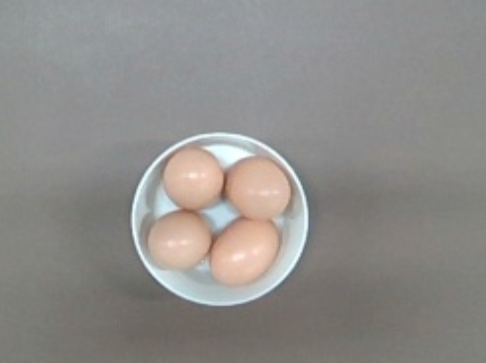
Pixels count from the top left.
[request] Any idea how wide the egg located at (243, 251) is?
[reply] 4.5 cm
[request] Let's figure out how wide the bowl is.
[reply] 12.3 cm
